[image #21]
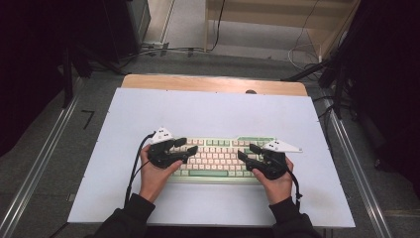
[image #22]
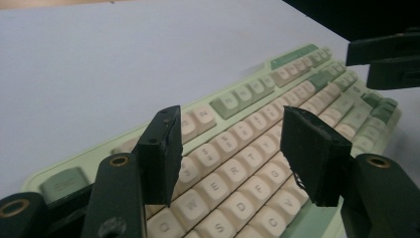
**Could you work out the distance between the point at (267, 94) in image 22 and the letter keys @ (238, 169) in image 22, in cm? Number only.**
9.5

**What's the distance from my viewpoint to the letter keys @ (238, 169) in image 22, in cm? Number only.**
14.7

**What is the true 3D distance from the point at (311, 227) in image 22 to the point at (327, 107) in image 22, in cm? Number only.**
13.6

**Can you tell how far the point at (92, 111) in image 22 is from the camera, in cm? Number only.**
18.5

